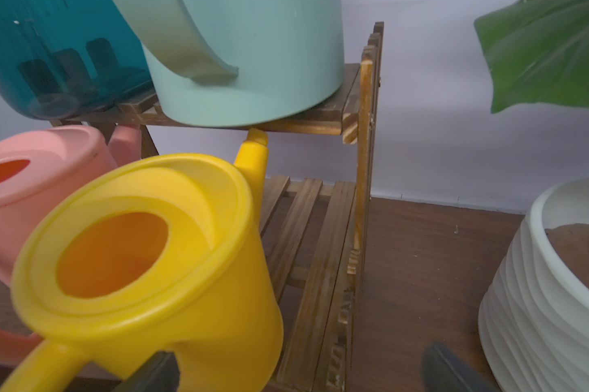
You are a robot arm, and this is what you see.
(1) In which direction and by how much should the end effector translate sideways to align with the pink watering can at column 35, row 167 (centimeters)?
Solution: left: 16.1 centimeters
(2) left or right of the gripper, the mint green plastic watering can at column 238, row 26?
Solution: left
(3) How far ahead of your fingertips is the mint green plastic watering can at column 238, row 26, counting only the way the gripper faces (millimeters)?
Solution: 75 millimeters
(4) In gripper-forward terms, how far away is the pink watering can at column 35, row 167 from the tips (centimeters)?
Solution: 10.1 centimeters
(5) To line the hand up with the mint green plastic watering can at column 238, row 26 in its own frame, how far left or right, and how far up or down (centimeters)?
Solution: left: 2.2 centimeters, then up: 10.0 centimeters
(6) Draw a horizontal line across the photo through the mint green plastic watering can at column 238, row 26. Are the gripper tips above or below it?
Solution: below
